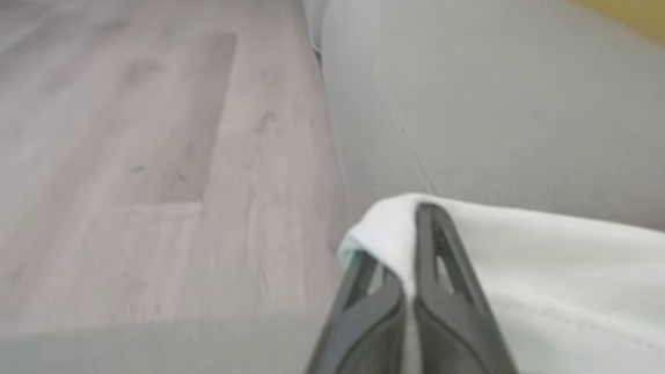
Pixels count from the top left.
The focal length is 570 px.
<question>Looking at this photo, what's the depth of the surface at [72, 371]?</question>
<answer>Estimated at 30.6 cm.</answer>
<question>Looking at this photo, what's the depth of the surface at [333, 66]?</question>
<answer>Estimated at 112.0 cm.</answer>
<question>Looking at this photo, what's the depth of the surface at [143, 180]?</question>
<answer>Estimated at 121.7 cm.</answer>
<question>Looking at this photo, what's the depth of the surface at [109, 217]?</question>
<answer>Estimated at 109.5 cm.</answer>
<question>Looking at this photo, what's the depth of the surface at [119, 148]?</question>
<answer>Estimated at 134.1 cm.</answer>
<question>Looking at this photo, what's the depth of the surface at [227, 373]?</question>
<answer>Estimated at 29.8 cm.</answer>
